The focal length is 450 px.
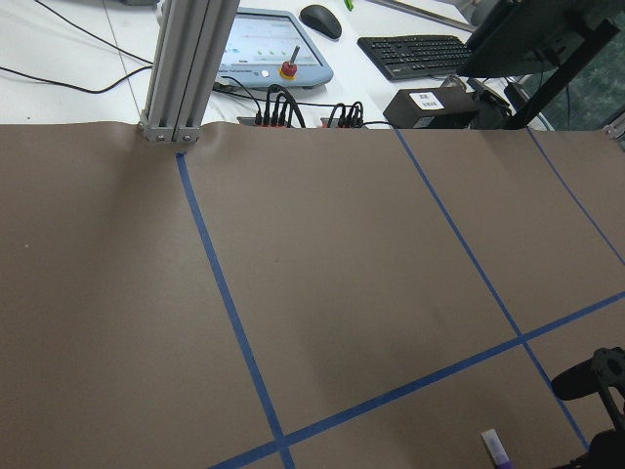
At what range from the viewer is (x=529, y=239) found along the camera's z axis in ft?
2.580

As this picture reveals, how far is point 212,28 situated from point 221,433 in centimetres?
38.8

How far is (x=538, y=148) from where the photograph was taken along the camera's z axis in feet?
3.273

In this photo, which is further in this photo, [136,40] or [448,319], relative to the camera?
[136,40]

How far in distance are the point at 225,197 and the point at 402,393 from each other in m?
0.310

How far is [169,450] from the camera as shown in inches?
15.11

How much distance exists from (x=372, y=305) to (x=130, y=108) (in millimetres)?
482

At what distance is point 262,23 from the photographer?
37.20 inches

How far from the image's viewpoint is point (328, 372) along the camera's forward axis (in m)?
0.487

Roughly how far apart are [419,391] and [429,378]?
0.024m

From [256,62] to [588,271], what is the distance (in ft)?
2.364

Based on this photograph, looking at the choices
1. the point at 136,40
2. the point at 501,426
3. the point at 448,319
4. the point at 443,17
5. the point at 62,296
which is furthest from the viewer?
the point at 443,17

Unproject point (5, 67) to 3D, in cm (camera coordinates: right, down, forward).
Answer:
(-44.6, -24.5, 65.3)

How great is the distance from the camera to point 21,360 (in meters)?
0.375

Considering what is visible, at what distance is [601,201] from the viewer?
98.5cm

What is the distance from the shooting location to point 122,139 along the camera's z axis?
536mm

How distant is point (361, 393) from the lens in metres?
0.490

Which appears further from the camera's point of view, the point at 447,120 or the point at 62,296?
the point at 447,120

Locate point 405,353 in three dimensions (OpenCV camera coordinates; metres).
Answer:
(0.112, 0.140, 0.544)

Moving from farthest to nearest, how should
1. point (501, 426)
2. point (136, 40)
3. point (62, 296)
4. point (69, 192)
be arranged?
1. point (136, 40)
2. point (501, 426)
3. point (69, 192)
4. point (62, 296)

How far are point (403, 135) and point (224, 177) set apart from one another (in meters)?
0.368

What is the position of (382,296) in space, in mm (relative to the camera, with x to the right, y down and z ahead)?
(89, 76, 577)
